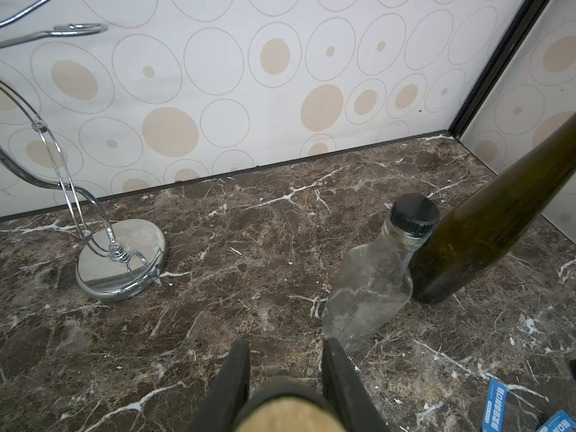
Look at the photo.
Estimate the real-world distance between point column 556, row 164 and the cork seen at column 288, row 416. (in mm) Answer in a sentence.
Going straight from point column 556, row 164 to the cork seen at column 288, row 416 covers 290 mm.
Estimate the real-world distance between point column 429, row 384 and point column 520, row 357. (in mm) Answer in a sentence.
Going straight from point column 429, row 384 to point column 520, row 357 covers 147 mm.
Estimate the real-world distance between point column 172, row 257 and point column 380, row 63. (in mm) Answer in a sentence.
Going straight from point column 172, row 257 to point column 380, row 63 covers 563 mm.
